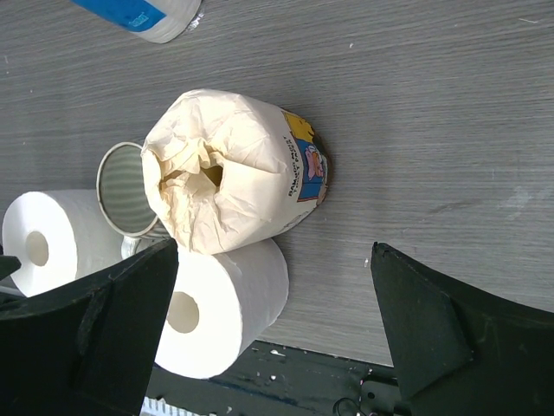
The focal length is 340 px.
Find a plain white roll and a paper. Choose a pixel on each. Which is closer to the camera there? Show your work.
Plain white roll: pixel (229, 295), depth ≈ 25.0 cm
Paper: pixel (235, 169), depth ≈ 21.7 cm
Compare the depths: 21.7 < 25.0
Answer: paper
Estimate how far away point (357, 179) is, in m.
0.305
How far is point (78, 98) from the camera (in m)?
0.426
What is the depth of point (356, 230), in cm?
31.0
